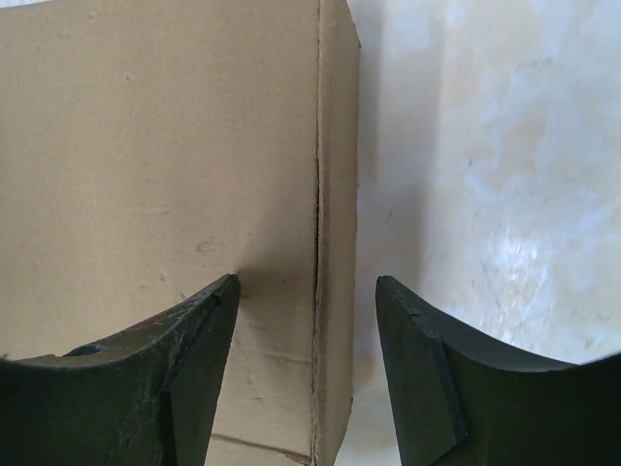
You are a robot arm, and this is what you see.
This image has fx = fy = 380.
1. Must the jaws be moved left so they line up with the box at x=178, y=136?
yes
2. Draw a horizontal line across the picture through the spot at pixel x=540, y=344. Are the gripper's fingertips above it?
yes
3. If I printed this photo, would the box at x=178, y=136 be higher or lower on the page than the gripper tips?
higher
